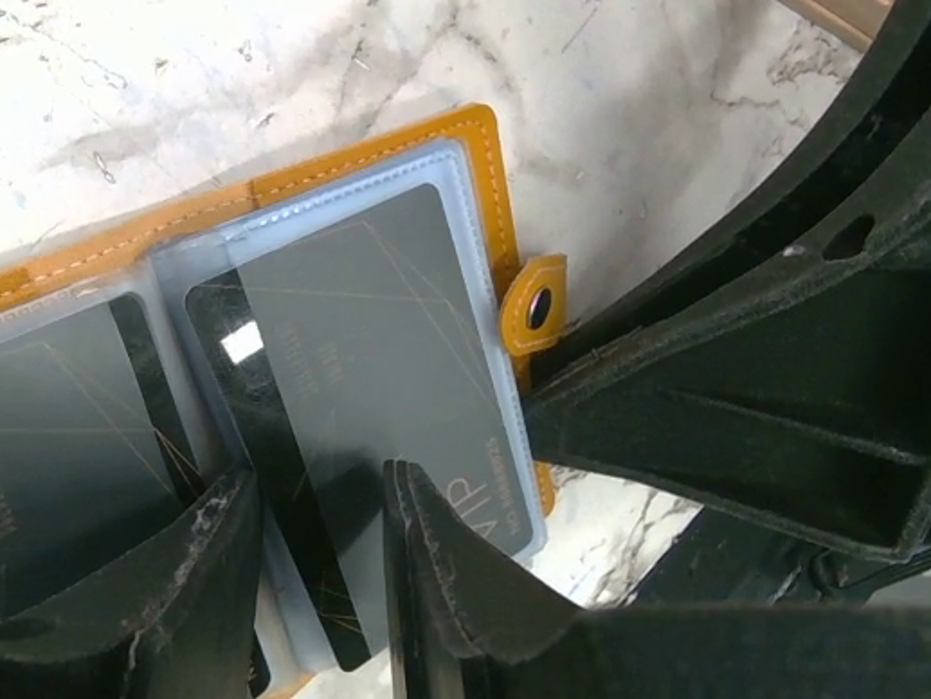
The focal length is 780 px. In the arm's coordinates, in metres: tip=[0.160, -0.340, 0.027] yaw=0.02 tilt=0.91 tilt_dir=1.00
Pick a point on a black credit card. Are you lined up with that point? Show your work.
Black credit card: at (334, 325)
Spot straight below the gripper: (319, 475)
Offset right in the picture ≈ 0.003 m
Offset up in the picture ≈ 0.029 m
Picture right, in the arm's axes = (cos(yaw), sin(yaw)) = (cos(0.02), sin(0.02)) = (1.000, 0.020)
Picture up, in the arm's axes = (-sin(yaw), cos(yaw)) = (-0.020, 1.000)
Move = offset right × picture right + offset up × picture up = 0.003 × (1.000, 0.020) + 0.029 × (-0.020, 1.000) = (0.002, 0.029) m
New position = tip + move = (0.160, -0.340) + (0.002, 0.029) = (0.162, -0.311) m
Length of the move = √(0.002² + 0.029²) = 0.029 m
Lined up (within 0.02 m)? 0.029 ≥ 0.02, so no
